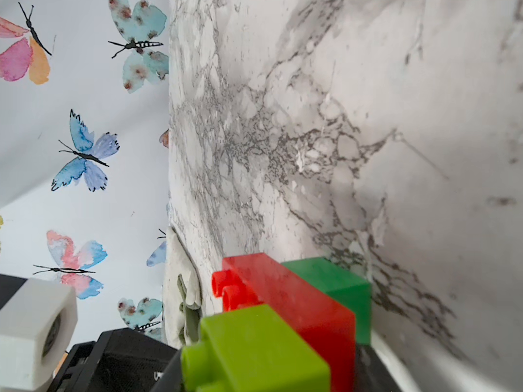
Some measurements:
Compute the distance between the fingertips and the lime green brick seen at (256, 378). Answer in cm. Roughly is fine.
4 cm
